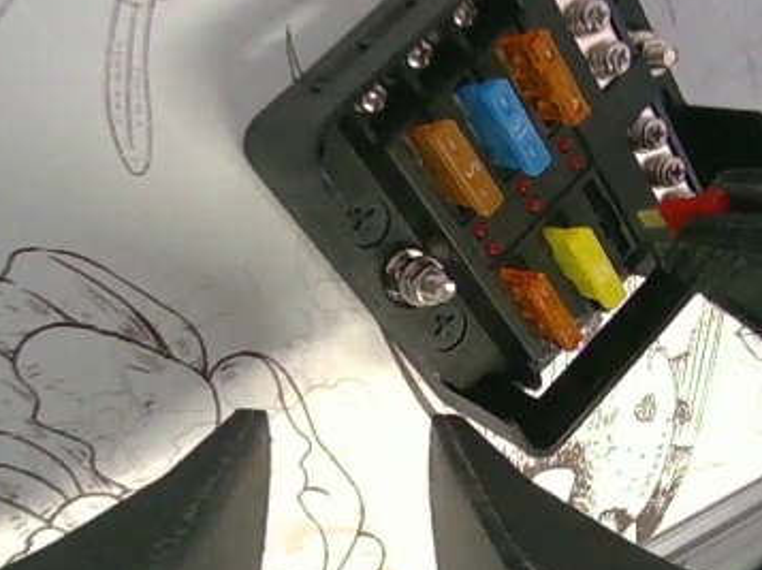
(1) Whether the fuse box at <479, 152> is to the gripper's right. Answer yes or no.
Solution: Yes
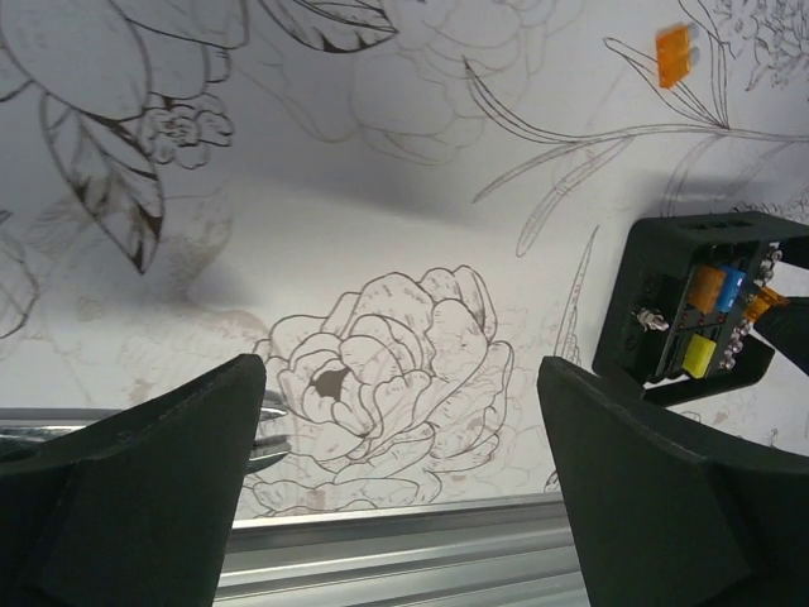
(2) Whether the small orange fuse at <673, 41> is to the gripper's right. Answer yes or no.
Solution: Yes
